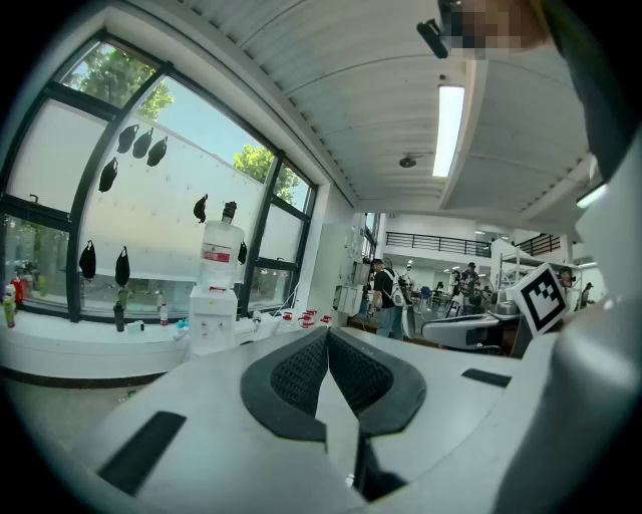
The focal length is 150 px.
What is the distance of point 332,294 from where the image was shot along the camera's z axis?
2112 millimetres

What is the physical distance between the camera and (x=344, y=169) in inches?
95.43

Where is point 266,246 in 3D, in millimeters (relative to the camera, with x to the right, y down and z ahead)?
(-748, -101, 1863)

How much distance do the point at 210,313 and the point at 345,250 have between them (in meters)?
1.82

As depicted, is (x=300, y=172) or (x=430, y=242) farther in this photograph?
(x=430, y=242)

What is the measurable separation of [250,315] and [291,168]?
2.10 m

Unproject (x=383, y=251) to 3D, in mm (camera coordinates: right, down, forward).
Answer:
(2837, -137, 7049)

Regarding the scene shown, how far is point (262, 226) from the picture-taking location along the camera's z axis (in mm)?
1715

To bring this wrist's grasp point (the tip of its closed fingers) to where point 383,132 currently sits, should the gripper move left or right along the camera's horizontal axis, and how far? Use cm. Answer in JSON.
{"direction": "right", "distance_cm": 69.6}

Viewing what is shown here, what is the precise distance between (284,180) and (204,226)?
1.27 m

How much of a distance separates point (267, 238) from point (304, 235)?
72.2 centimetres

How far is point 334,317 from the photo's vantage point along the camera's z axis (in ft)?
7.36

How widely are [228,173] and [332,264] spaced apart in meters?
1.74

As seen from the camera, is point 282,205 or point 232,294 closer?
point 232,294

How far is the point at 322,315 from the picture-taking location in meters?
2.12

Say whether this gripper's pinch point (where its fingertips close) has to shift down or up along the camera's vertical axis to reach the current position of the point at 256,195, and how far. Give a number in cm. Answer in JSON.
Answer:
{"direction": "up", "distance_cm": 76.4}

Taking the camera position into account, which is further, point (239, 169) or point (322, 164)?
point (322, 164)

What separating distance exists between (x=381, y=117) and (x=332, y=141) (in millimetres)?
754

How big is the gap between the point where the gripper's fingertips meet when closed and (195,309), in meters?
1.01

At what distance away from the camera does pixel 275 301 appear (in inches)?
85.87

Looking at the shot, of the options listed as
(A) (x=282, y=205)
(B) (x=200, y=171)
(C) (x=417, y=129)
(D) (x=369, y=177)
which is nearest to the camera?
(B) (x=200, y=171)

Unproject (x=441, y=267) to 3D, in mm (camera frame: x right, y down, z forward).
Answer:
(5179, 588, 5743)

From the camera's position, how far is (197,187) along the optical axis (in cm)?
108.2

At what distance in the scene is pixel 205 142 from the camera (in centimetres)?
102.0

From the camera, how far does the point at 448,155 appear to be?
112.6 centimetres

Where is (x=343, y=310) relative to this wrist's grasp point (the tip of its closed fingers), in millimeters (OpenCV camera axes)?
(283, 827, 2162)

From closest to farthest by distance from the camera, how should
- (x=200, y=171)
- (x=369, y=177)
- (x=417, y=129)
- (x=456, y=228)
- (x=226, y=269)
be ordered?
1. (x=226, y=269)
2. (x=200, y=171)
3. (x=417, y=129)
4. (x=369, y=177)
5. (x=456, y=228)
